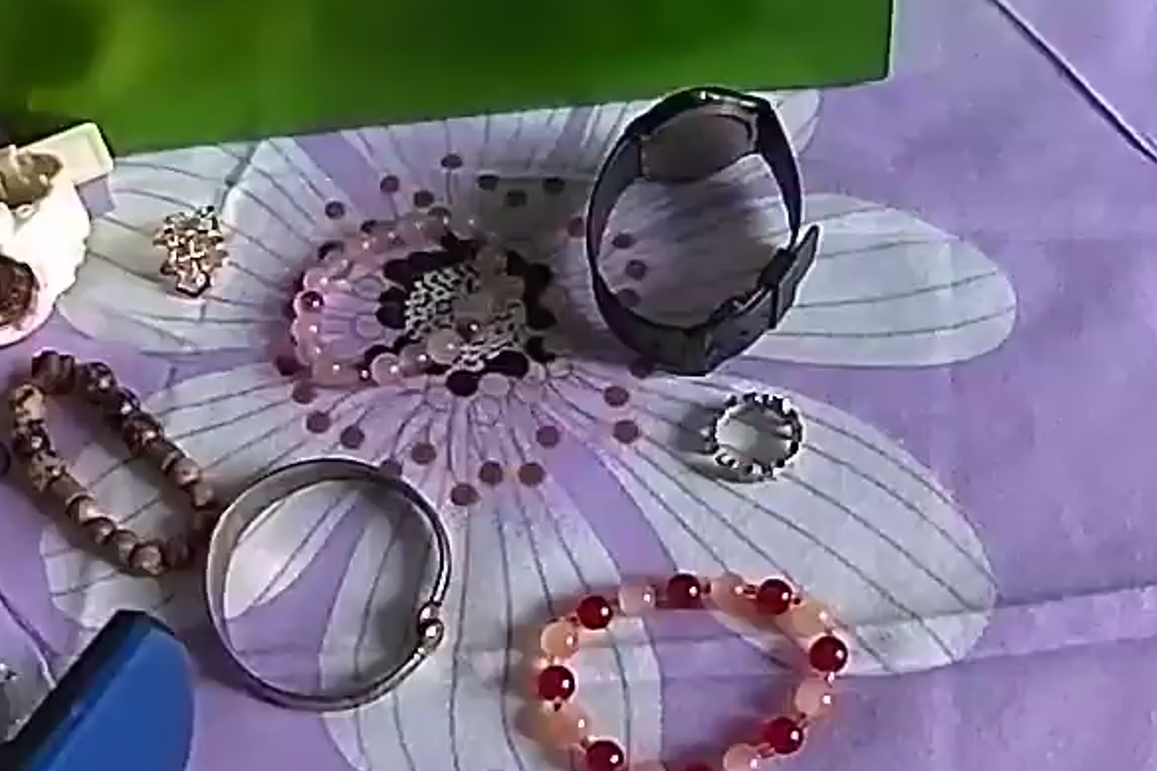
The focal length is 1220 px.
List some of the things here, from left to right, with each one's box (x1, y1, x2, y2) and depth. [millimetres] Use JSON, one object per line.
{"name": "brown bead bracelet", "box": [4, 351, 216, 579], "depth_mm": 290}
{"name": "pink bead bracelet", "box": [277, 212, 553, 396], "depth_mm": 311}
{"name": "black smart band", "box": [586, 89, 818, 375], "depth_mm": 314}
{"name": "silver ring", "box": [689, 388, 804, 484], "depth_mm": 282}

